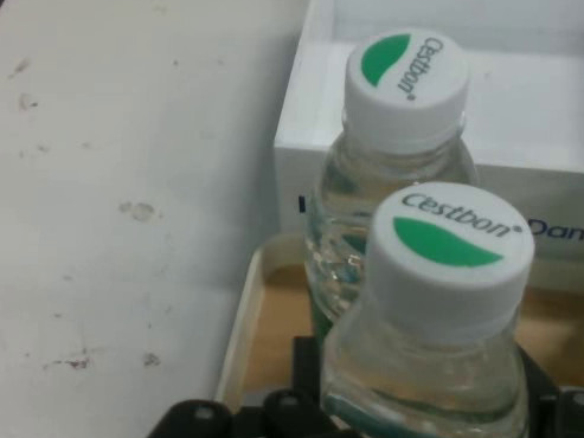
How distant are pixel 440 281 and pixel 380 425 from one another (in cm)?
3.9

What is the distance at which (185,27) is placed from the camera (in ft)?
1.615

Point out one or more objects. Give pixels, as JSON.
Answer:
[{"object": "held bottle", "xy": [449, 256]}]

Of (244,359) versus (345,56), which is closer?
(244,359)

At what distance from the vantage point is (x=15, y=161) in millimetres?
425

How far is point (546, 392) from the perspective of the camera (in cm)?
14.8

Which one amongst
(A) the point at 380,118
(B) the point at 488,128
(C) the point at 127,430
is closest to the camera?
(A) the point at 380,118

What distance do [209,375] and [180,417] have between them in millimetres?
212

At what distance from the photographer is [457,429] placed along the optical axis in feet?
0.479

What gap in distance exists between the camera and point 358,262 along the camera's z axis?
0.208m

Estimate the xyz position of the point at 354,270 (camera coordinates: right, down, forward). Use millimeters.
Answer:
(18, 15, 210)

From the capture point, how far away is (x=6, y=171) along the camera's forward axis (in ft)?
1.379

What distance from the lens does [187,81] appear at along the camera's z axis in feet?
1.506

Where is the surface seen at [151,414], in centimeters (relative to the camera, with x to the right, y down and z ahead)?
(-6.4, 8.9, 32.4)

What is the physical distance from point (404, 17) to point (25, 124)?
0.250 m

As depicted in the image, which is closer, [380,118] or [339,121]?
[380,118]

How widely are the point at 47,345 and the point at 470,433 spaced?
10.08 inches

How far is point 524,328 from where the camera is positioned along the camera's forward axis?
33.3 centimetres
